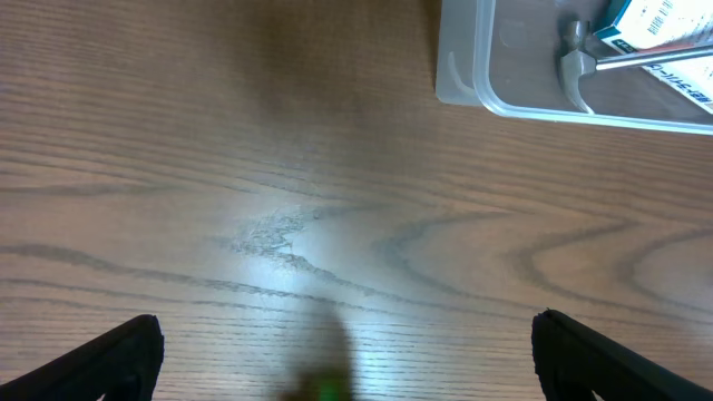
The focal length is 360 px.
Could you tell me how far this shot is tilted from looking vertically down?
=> 13 degrees.
